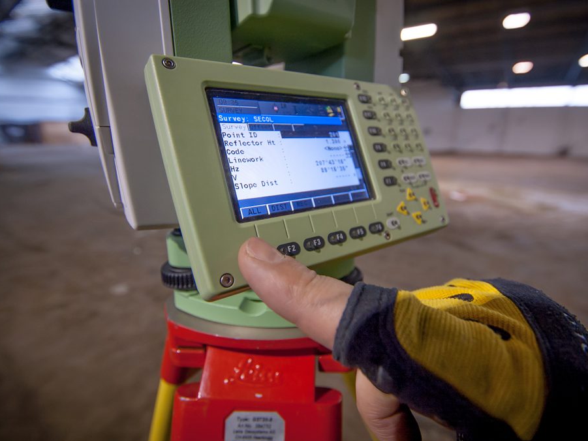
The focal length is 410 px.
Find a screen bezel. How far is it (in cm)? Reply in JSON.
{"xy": [282, 98], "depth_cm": 22.8}
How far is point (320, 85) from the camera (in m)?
0.240
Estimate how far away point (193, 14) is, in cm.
21.4
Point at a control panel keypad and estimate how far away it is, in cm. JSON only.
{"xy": [396, 166], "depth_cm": 26.5}
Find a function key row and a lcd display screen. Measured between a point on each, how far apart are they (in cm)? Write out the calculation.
Function key row: at (330, 237), depth ≈ 21.6 cm
Lcd display screen: at (286, 152), depth ≈ 22.3 cm
Gap across the image ≈ 5.1 cm
Depth gap = 22.3 − 21.6 = 0.7 cm
Distance = √(gap across the image² + depth gap²) = √(5.1² + 0.7²) = 5.1 cm
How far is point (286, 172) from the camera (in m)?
0.219
